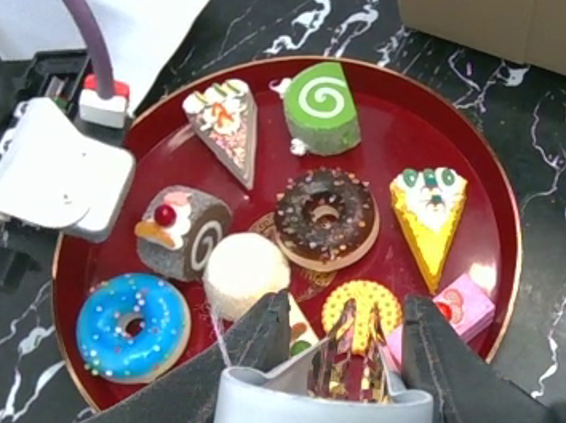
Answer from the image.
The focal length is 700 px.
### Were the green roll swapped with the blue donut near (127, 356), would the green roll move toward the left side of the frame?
yes

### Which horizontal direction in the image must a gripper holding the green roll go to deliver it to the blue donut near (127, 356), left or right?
left

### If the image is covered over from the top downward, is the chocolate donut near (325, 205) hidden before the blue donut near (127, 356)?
yes

